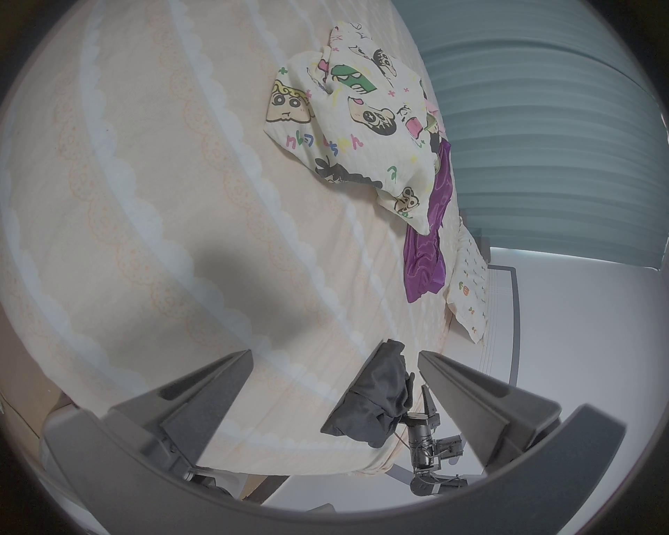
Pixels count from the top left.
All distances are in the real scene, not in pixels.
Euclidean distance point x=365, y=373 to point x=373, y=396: 37 millimeters
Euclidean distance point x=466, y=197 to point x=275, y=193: 1684 millimeters
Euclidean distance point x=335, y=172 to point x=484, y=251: 1614 millimeters
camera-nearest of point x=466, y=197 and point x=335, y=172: Point x=335, y=172
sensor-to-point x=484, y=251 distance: 1203 millimeters
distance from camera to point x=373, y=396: 225 millimeters
